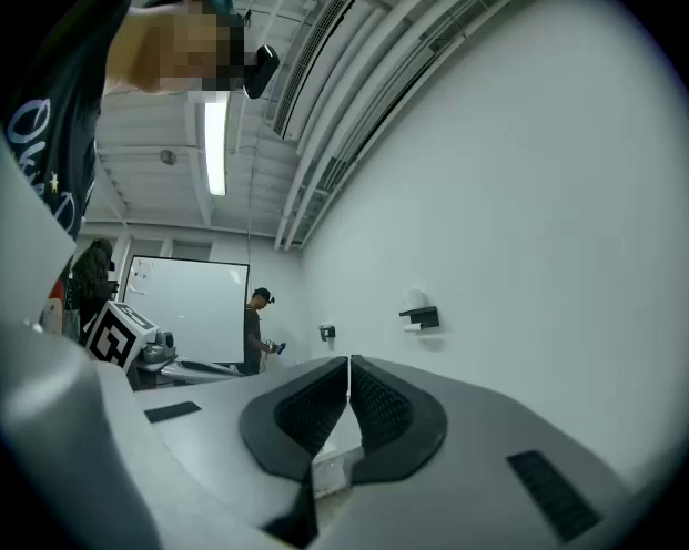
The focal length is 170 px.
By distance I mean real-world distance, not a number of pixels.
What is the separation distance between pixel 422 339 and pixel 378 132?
5.120 feet

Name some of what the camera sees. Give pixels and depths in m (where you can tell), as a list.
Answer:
- holder [421, 316]: 0.816 m
- person [256, 328]

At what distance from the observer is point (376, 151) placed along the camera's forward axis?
4.151 feet

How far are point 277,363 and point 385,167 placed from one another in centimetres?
260.8

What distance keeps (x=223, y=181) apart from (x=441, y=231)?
2.086 meters

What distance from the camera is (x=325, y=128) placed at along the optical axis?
1086mm

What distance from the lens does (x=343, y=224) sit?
66.34 inches

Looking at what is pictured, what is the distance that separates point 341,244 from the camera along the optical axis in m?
1.689

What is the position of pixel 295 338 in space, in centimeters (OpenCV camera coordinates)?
(-71.7, 93.7, 233.4)

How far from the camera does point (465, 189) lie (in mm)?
634

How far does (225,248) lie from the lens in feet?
7.925

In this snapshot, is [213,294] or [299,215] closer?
[213,294]

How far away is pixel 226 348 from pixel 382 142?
86.72 inches

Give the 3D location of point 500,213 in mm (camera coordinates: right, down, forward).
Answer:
(630, -247, 500)

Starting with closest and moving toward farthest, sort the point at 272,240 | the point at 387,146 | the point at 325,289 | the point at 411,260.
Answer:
the point at 411,260 → the point at 387,146 → the point at 325,289 → the point at 272,240

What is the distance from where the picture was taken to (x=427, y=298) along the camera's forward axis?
80.0 cm

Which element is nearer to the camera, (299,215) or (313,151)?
(313,151)

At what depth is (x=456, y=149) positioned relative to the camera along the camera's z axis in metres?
0.650
